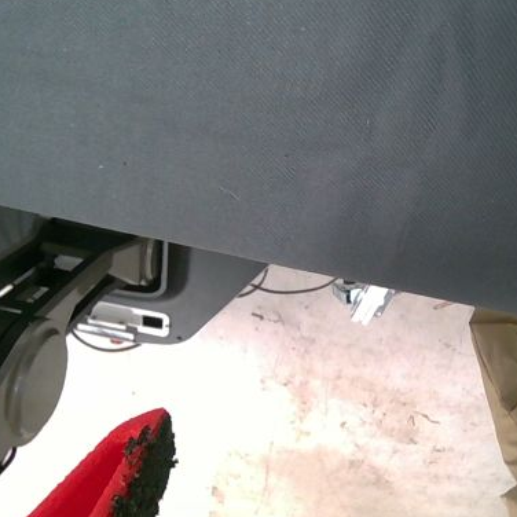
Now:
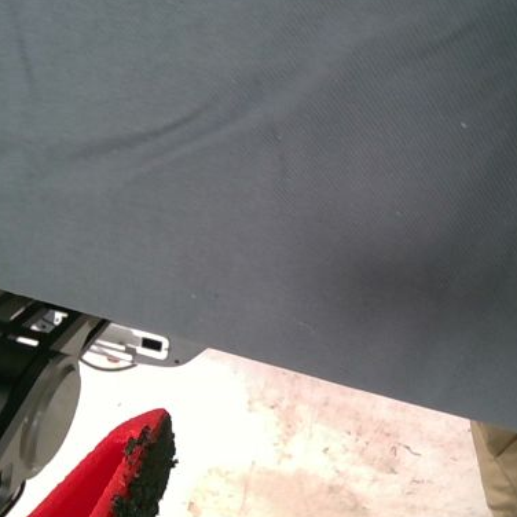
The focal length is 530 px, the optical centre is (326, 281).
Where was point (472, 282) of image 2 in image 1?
[402, 114]
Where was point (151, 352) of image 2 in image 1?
[153, 330]
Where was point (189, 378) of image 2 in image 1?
[199, 361]
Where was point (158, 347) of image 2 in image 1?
[159, 324]
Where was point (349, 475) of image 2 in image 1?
[369, 448]
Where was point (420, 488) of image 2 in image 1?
[441, 457]
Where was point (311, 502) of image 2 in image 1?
[333, 478]
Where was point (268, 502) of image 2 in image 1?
[291, 481]
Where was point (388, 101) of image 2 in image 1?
out of view
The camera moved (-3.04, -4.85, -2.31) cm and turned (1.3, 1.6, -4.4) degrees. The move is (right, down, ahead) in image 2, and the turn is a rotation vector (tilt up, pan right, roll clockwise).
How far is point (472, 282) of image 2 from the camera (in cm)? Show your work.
In image 1: (402, 114)
Lens distortion: small
Without the rotation = (402, 114) rotated by (-1.3, -1.6, 4.4) degrees = (398, 133)
Shift in y = 133 - 282 = -149 px
Pixels from centre = 133 - 281 = -148 px
Depth = (focal length * move down - pixels from centre * move ahead) / shift = (530 * (-4.85) - (-148) * (-2.31)) / (-149) = (-2570.5 - 341.88) / (-149) = -2912.38 / (-149) = 19.5 cm
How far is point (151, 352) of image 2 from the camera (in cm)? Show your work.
In image 1: (153, 330)
Lens distortion: small
Without the rotation = (153, 330) rotated by (-1.3, -1.6, 4.4) degrees = (132, 329)
Shift in y = 329 - 352 = -23 px
Pixels from centre = 329 - 281 = 48 px
Depth = (focal length * move down - pixels from centre * move ahead) / shift = (530 * (-4.85) - 48 * (-2.31)) / (-23) = (-2570.5 - (-110.88)) / (-23) = -2459.62 / (-23) = 106.9 cm
